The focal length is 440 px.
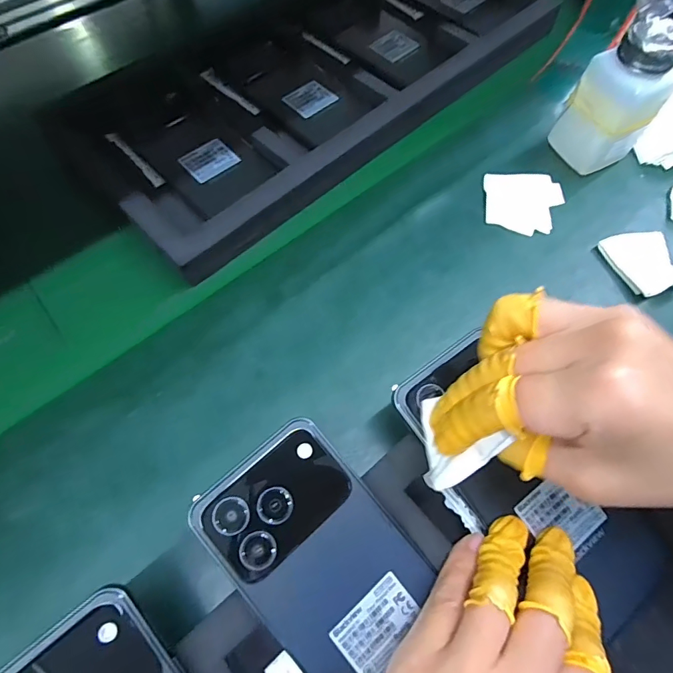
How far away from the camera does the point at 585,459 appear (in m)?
0.177

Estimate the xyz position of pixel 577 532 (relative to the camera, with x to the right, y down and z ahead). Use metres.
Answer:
(0.129, 0.105, 0.235)

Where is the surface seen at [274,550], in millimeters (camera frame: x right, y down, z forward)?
(-30, 102, 209)

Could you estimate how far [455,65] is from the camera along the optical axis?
40.8cm

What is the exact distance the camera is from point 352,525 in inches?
8.68

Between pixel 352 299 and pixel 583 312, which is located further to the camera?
pixel 352 299

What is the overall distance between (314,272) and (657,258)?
0.859 feet

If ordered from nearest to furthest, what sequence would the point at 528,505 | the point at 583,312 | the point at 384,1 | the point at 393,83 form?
1. the point at 583,312
2. the point at 528,505
3. the point at 393,83
4. the point at 384,1

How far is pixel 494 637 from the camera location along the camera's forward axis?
0.177 meters

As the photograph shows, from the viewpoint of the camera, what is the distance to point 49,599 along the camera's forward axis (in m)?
0.242

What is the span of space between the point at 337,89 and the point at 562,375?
13.81 inches

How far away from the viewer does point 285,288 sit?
1.077 feet

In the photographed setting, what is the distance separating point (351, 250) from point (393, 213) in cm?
5.1

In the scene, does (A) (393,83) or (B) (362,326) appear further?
(A) (393,83)

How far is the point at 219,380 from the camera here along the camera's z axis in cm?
29.6

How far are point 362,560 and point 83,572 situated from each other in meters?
0.160

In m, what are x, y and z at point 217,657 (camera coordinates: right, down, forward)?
(-0.055, 0.149, 0.203)

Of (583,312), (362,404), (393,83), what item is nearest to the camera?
(583,312)

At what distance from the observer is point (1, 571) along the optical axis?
0.245 meters

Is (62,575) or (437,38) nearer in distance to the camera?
(62,575)

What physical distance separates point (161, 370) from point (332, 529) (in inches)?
6.35

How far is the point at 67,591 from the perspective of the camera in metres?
0.243
